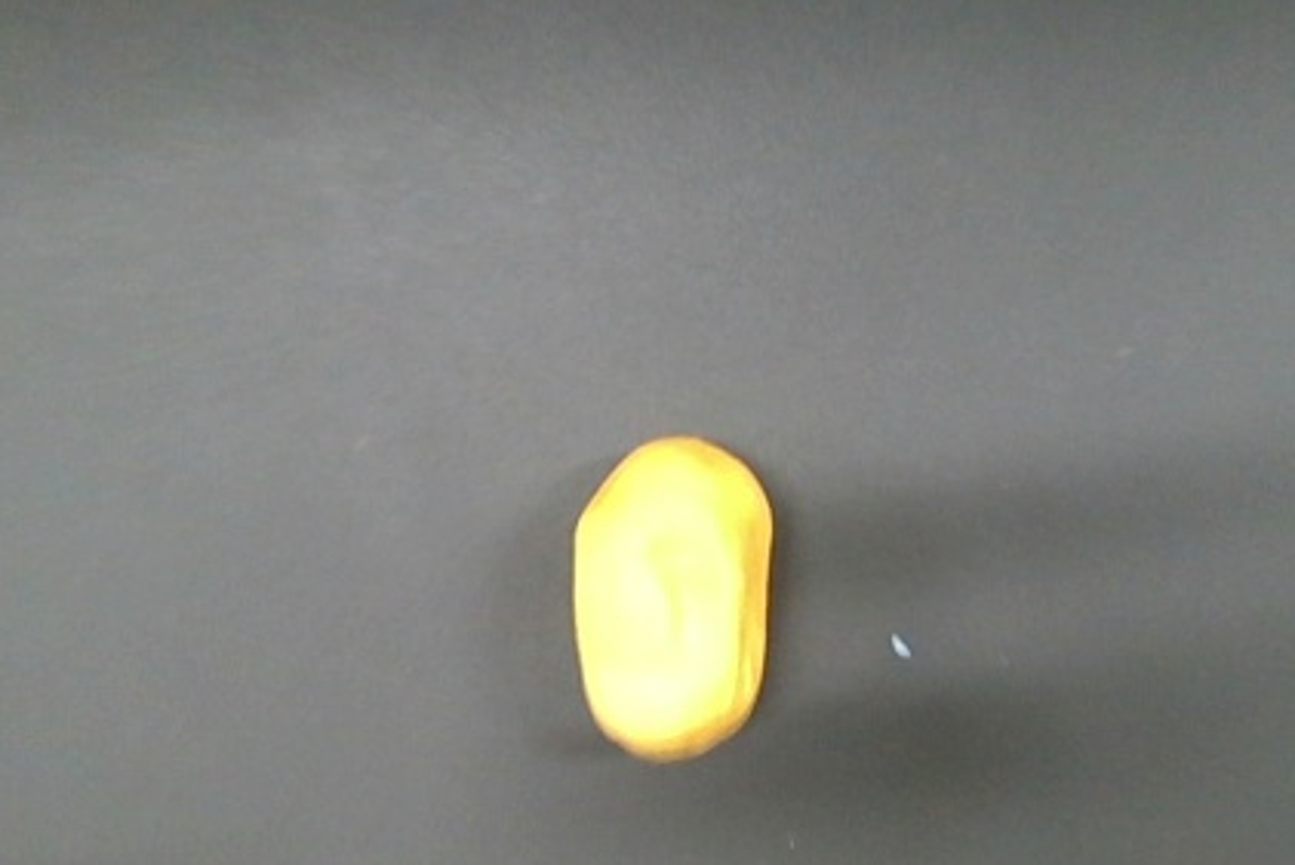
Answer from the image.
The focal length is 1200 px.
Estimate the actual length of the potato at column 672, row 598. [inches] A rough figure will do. 4 inches.
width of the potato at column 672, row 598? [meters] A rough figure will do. 0.06 meters.
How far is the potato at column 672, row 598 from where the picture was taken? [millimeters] 332 millimeters.
